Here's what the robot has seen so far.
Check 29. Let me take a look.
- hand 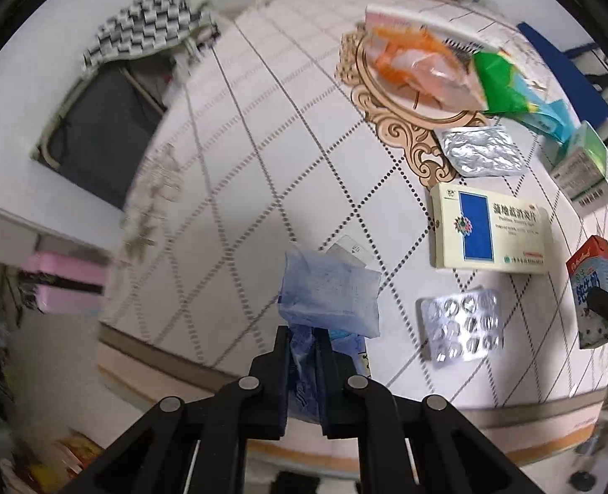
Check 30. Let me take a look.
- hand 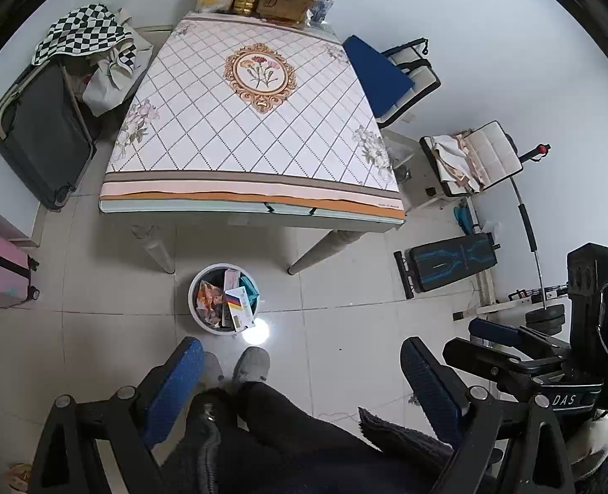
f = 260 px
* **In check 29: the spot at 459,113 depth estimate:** 20 cm
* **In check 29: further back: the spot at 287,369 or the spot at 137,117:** The spot at 137,117
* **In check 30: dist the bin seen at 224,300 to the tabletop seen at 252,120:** 57 cm
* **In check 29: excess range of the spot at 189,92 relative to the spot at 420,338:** 11 cm
